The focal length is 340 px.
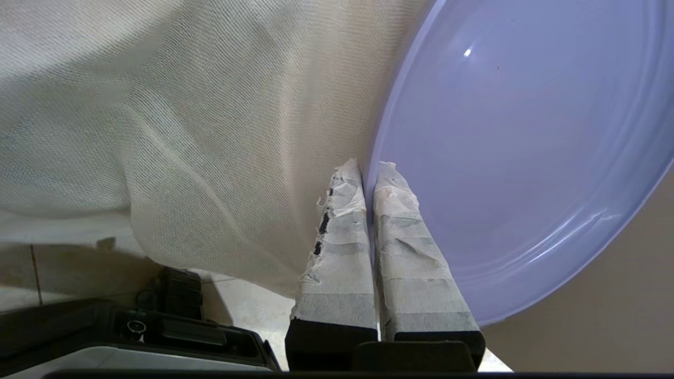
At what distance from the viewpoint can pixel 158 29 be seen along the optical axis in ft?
0.305

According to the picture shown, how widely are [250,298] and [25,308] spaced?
1.193ft

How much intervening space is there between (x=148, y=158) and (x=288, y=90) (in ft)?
0.179

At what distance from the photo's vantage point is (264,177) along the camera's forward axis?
0.128 m

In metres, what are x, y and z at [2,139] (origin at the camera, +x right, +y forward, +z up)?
(-0.096, 0.098, 0.016)

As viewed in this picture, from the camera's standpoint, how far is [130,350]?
0.380 m

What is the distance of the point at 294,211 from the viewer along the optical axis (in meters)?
0.138

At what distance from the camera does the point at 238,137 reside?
0.388ft

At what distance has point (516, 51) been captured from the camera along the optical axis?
0.514 ft

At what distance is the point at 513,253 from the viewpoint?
0.204 meters

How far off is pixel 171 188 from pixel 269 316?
2.272 ft

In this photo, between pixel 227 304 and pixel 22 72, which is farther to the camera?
pixel 227 304

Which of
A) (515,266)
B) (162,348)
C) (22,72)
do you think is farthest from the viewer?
(162,348)

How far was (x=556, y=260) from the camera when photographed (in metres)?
0.212

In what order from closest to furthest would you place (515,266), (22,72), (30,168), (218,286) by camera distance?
1. (22,72)
2. (30,168)
3. (515,266)
4. (218,286)

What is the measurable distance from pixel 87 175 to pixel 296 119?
2.99 inches

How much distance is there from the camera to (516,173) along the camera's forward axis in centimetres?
18.7

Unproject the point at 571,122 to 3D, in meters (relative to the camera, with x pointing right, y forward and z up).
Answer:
(0.128, 0.186, 0.040)

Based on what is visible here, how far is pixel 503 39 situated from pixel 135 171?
16.1 centimetres

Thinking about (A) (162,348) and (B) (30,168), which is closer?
(B) (30,168)

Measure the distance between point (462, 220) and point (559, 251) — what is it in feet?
0.256

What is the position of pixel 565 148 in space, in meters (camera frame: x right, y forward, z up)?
(0.128, 0.192, 0.026)

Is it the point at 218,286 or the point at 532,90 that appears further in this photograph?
the point at 218,286
